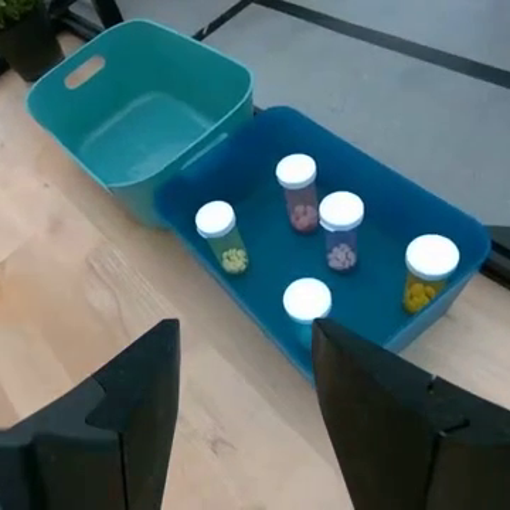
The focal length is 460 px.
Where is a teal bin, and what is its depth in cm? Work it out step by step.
Pixel: (143, 99)
Endpoints: (85, 169), (200, 42)
Span in the image = √((200 − 85)² + (169 − 42)²) = 171 px
Physical span ≈ 16.8 cm
Depth = focal length × physical span ÷ span in the image = 460 × 16.8 ÷ 171 = 45.2 cm
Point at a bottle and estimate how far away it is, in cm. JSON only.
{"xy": [216, 217], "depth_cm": 30.3}
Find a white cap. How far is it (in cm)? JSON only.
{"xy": [432, 252], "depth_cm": 24.6}
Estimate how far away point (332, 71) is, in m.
1.700
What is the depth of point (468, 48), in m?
1.561
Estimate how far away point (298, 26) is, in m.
1.917
